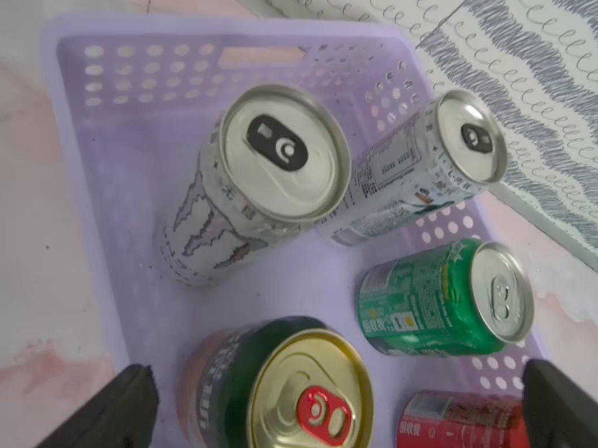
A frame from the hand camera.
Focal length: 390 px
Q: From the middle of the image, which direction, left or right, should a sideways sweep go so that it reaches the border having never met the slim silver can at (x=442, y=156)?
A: left
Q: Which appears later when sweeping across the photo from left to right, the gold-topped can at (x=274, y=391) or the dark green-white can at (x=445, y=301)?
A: the dark green-white can
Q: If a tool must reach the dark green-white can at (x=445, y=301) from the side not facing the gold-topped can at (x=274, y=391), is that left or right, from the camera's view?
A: right
